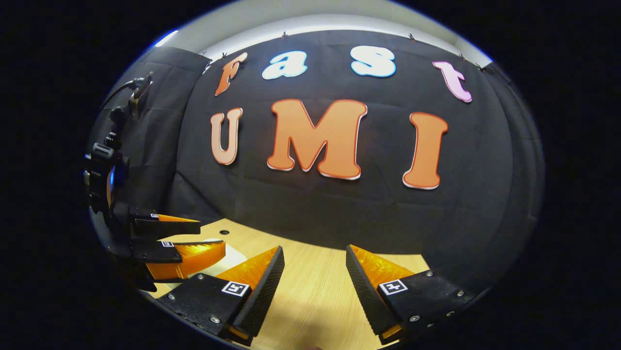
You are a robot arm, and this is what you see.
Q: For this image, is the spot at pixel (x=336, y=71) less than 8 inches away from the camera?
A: No
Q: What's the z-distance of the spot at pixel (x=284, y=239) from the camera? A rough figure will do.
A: ~28 inches
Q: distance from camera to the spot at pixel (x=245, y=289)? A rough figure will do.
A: ~3 inches
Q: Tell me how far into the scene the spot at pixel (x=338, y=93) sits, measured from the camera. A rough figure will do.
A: ~18 inches
